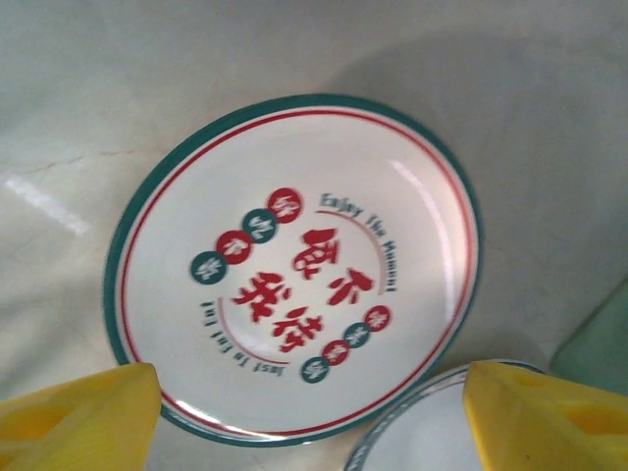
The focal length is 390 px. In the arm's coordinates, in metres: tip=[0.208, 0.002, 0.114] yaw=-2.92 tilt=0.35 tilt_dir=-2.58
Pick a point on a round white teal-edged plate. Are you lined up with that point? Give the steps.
Round white teal-edged plate: pixel (290, 272)
Spot straight below the gripper: (244, 251)
Gap right in the image ≈ 0.022 m
Gap up in the image ≈ -0.013 m
Image right, in the arm's axes = (cos(yaw), sin(yaw)) = (cos(-2.92), sin(-2.92)) = (-0.976, -0.220)
Image up, in the arm's axes = (-sin(yaw), cos(yaw)) = (0.220, -0.976)
Move = gap right × image right + gap up × image up = 0.022 × (-0.976, -0.220) + (-0.013) × (0.220, -0.976) = (-0.024, 0.008) m
Target = tip + move = (0.208, 0.002) + (-0.024, 0.008) = (0.184, 0.010) m
Distance to move = √((-0.024)² + 0.008²) = 0.025 m
Lined up (within 0.02 m)? 0.025 ≥ 0.02, so no
